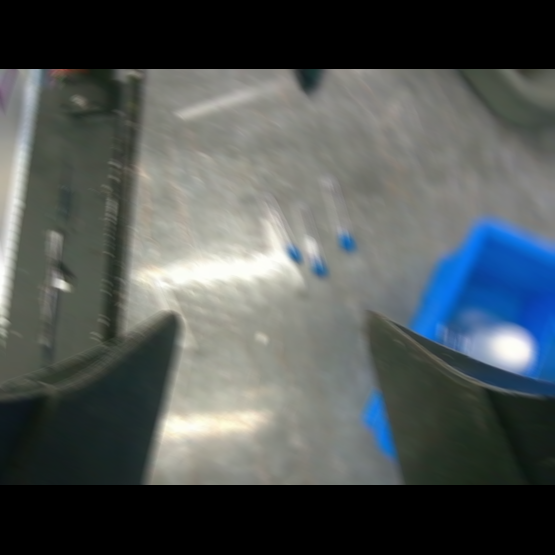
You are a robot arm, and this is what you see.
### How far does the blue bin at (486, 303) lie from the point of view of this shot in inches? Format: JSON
{"result_in": 13.1}

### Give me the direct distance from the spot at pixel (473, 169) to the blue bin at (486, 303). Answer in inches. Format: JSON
{"result_in": 6.0}

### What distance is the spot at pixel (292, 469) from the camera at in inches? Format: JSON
{"result_in": 12.2}

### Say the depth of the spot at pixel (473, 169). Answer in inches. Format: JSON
{"result_in": 14.8}

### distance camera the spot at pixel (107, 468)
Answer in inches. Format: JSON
{"result_in": 3.5}

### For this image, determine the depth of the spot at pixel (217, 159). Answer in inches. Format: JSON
{"result_in": 15.8}

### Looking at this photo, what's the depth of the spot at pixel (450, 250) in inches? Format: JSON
{"result_in": 13.9}

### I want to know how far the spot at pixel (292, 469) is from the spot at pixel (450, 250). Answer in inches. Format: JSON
{"result_in": 10.6}

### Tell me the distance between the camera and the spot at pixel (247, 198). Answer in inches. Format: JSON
{"result_in": 15.2}

